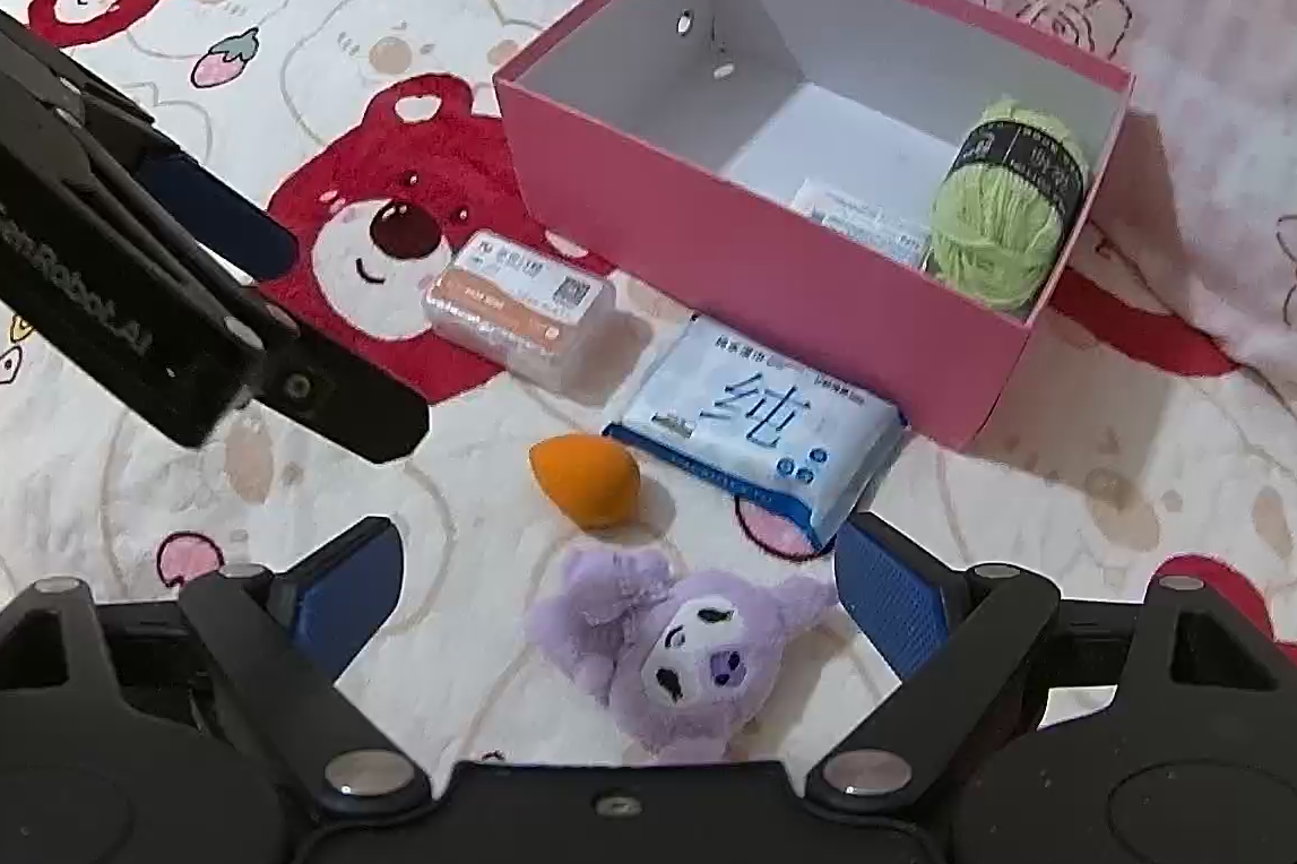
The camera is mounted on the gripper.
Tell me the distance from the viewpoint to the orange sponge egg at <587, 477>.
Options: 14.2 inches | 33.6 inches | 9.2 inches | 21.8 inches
14.2 inches
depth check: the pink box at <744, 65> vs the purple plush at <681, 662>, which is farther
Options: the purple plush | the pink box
the pink box
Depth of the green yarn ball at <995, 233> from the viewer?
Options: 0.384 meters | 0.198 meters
0.384 meters
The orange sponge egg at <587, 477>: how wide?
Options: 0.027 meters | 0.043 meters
0.043 meters
